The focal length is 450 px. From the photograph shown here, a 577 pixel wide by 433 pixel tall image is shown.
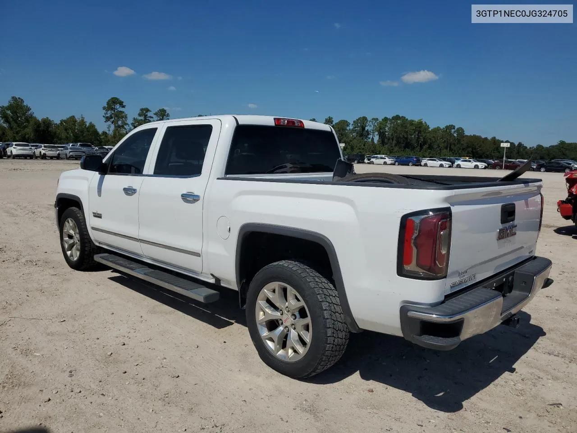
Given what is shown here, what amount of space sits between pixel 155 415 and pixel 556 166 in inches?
2105

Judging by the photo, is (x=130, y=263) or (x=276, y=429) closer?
(x=276, y=429)

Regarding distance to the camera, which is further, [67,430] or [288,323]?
[288,323]

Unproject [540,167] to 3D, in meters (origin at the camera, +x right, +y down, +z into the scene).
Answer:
(27.54, -5.39, 49.16)

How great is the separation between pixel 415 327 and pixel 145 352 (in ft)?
7.59

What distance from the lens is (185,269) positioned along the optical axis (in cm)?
429

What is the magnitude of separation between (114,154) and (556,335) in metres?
5.05

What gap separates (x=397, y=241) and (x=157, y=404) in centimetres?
193

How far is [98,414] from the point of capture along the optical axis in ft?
9.57

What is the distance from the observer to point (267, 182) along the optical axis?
3424 millimetres

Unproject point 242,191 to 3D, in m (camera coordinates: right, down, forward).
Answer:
(-0.37, -0.20, 3.59)

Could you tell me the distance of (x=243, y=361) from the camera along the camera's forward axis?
3666 mm

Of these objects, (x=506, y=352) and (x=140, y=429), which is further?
(x=506, y=352)

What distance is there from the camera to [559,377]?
3.45 m

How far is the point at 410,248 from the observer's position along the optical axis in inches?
104

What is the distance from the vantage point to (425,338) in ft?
8.75

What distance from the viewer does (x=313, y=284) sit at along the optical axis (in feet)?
10.2

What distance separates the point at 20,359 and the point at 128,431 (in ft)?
4.81

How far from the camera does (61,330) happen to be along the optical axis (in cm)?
420

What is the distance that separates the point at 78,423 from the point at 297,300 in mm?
1614

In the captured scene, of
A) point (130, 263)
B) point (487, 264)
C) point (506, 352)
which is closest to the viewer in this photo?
point (487, 264)

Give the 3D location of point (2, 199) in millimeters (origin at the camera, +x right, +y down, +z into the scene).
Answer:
(-8558, -520, 13492)

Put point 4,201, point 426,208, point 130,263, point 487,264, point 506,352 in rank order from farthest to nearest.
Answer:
point 4,201 > point 130,263 > point 506,352 > point 487,264 > point 426,208
